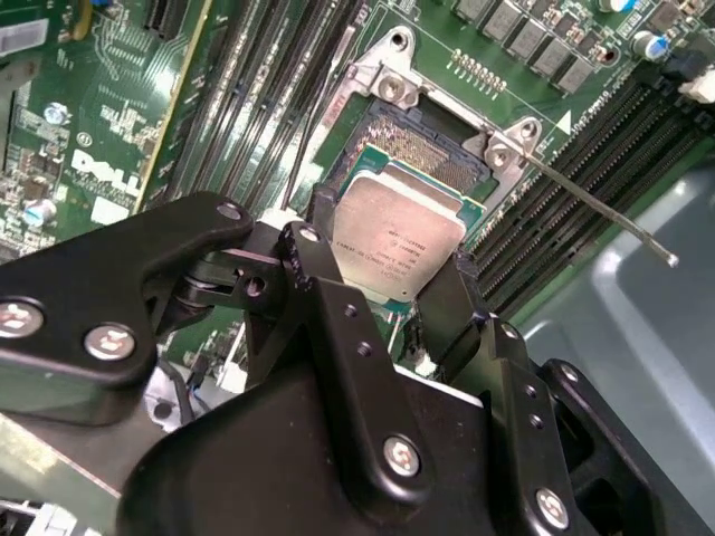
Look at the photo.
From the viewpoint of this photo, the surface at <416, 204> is 13.8cm away.
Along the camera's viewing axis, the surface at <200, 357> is 22.9cm out.
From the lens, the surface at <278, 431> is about 6.5cm away.
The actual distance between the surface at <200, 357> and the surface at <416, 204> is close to 15.1cm.
